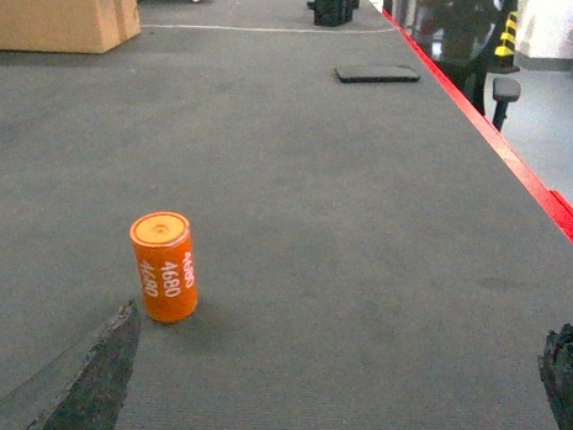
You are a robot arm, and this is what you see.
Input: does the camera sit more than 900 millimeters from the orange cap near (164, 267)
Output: no
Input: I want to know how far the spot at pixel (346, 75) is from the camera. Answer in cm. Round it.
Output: It's 101 centimeters away.
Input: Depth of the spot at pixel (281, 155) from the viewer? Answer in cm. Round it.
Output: Maybe 70 centimeters.
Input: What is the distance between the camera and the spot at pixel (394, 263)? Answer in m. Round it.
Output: Maybe 0.48 meters.
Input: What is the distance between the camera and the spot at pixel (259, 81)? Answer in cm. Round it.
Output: It's 100 centimeters away.
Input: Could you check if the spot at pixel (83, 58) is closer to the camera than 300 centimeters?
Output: yes
